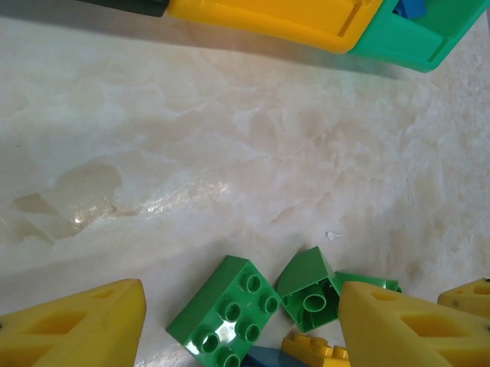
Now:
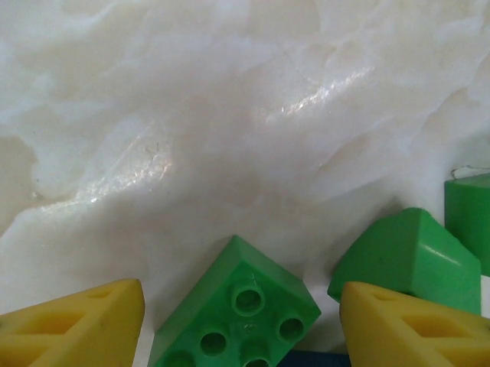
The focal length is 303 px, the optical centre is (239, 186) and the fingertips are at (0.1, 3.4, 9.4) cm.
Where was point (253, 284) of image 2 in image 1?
[257, 273]
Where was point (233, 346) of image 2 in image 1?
[239, 318]
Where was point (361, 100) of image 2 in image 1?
[292, 188]
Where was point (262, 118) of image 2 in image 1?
[249, 187]
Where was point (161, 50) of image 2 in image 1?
[208, 139]
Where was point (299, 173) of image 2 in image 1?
[263, 221]
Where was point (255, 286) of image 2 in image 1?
[258, 275]
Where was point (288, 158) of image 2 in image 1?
[259, 212]
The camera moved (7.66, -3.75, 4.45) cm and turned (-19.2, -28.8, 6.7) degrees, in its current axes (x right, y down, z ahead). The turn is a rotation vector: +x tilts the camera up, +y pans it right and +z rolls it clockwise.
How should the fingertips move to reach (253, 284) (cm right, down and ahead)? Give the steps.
Match in image 1: (257, 273)
Lens distortion: small
Corrected for the turn = (257, 273) rotated by (19.2, 28.8, -6.7) degrees = (432, 160)
Parallax in x = 432 - 253 = 179 px
Pixels from centre = 432 - 239 = 193 px
Depth = (focal length * move right - pixels from centre * move ahead) / parallax = (303 * 7.66 - 193 * 4.45) / 179 = (2320.98 - 858.85) / 179 = 1462.13 / 179 = 8.2 cm
Right of the camera = (x - centre x) * depth / focal length = (253 - 239) * 8.2 / 303 = 0.4 cm
Down from the camera = (y - centre y) * depth / focal length = (284 - 186) * 8.2 / 303 = 2.7 cm
From the fingertips = (right, down, depth) - fingertips = (0.4, 2.7, 8.2) - (0.1, 3.4, 9.4) = (0.3, -0.7, -1.2) cm
Would the fingertips close on that exact spot? maybe
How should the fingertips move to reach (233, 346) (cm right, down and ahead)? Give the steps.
Match in image 1: (239, 318)
Lens distortion: small
Corrected for the turn = (239, 318) rotated by (19.2, 28.8, -6.7) degrees = (410, 207)
Parallax in x = 410 - 233 = 177 px
Pixels from centre = 410 - 239 = 171 px
Depth = (focal length * move right - pixels from centre * move ahead) / parallax = (303 * 7.66 - 171 * 4.45) / 177 = (2320.98 - 760.95) / 177 = 1560.03 / 177 = 8.8 cm
Right of the camera = (x - centre x) * depth / focal length = (233 - 239) * 8.8 / 303 = -0.2 cm
Down from the camera = (y - centre y) * depth / focal length = (346 - 186) * 8.8 / 303 = 4.6 cm
From the fingertips = (right, down, depth) - fingertips = (-0.2, 4.6, 8.8) - (0.1, 3.4, 9.4) = (-0.3, 1.2, -0.6) cm
Would the fingertips close on that exact spot? yes
